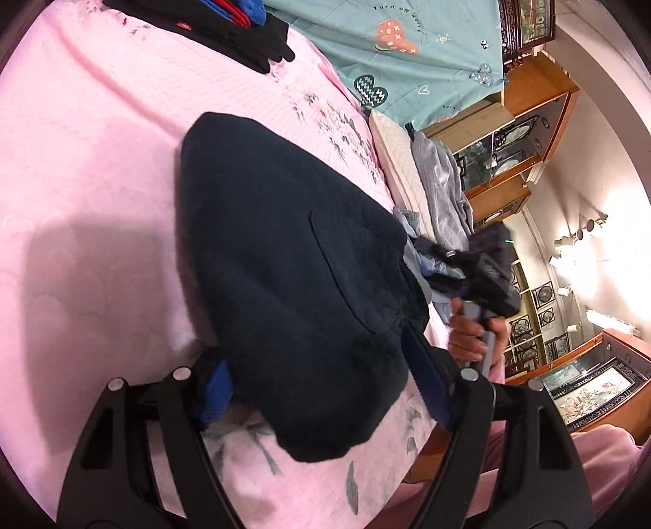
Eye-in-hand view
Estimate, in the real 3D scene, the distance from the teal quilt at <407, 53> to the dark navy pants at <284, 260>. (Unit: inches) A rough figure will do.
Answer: I'd say 31 inches.
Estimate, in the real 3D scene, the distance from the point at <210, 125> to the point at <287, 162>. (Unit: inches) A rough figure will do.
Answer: I'd say 2 inches.
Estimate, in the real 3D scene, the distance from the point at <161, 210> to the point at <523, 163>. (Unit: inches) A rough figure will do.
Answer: I'd say 103 inches.
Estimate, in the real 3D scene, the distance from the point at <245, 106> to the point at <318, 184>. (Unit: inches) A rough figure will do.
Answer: I'd say 7 inches.
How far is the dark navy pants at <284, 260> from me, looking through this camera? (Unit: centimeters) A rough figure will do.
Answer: Somewhere near 11 centimeters.
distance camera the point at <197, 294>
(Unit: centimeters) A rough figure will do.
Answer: 12 centimeters.
